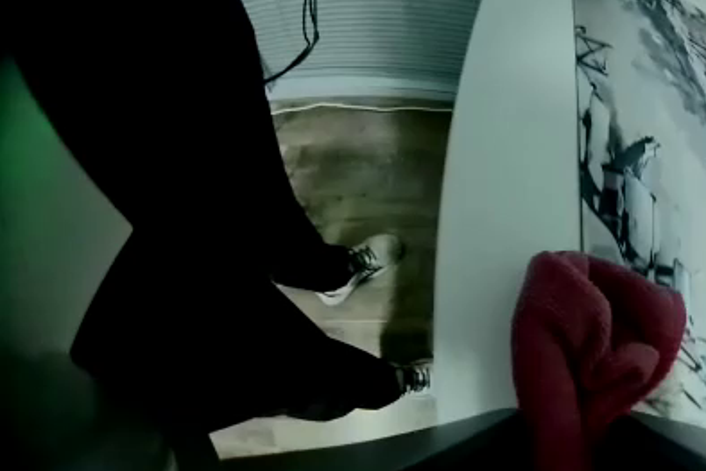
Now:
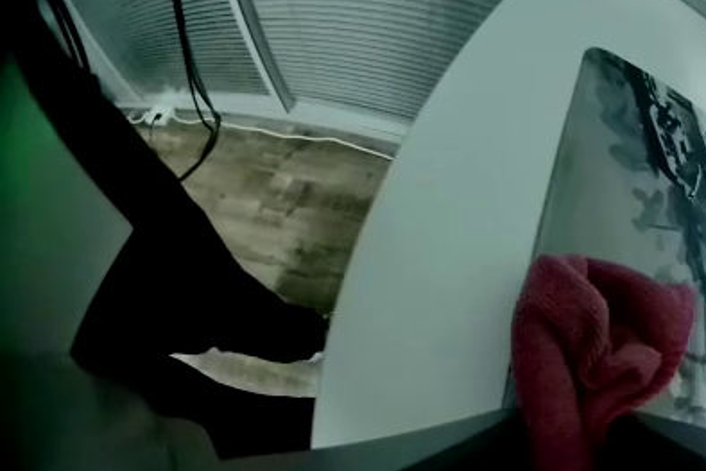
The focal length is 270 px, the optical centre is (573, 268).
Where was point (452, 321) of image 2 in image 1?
[543, 17]
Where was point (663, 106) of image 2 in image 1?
out of view
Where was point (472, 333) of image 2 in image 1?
[554, 23]
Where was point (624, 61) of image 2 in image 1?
out of view
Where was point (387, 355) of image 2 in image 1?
[513, 23]
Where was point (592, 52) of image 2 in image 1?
out of view
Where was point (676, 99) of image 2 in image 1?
out of view
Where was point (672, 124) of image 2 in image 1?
out of view
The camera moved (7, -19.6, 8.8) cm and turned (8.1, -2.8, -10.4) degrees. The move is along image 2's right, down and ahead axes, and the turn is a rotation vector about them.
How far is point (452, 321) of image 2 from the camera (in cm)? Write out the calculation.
In image 1: (543, 17)
Lens distortion: too large to triangulate
Depth by eye ≈ 10.8 cm
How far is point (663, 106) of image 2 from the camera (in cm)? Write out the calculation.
In image 1: out of view, so can't triangulate
Depth by eye ≈ 20.7 cm
